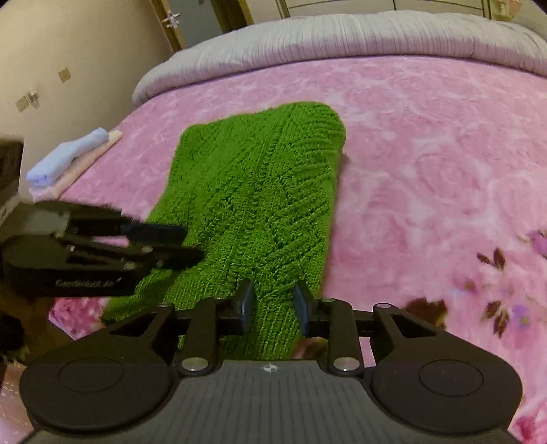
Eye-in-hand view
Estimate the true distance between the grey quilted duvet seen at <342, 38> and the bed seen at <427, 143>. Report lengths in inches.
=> roughly 24.3 inches
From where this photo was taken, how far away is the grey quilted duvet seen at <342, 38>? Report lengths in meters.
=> It's about 0.623 meters away.
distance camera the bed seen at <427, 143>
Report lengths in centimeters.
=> 27.6 centimeters.
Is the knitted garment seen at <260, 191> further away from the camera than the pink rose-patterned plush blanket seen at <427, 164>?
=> no
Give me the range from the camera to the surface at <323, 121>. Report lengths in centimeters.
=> That's 24.5 centimeters.
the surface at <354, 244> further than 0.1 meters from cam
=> yes
